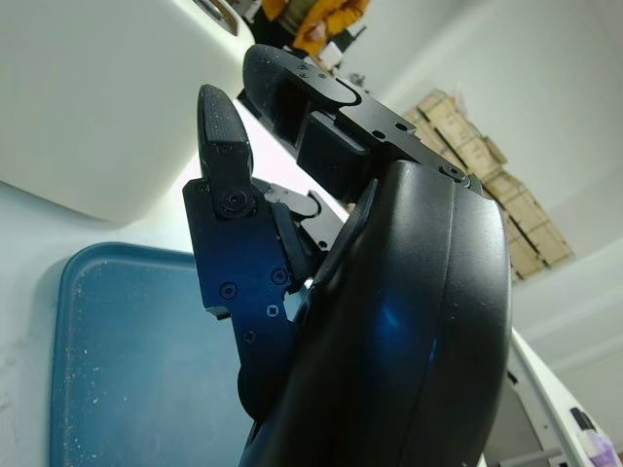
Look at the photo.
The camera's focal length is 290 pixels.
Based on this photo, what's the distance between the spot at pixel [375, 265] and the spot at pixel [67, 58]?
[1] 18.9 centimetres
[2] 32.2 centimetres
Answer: [1] 18.9 centimetres
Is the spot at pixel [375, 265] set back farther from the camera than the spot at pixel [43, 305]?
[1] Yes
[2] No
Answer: [2] No
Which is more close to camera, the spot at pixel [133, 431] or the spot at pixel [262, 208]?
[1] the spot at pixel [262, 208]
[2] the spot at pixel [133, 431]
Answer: [1] the spot at pixel [262, 208]
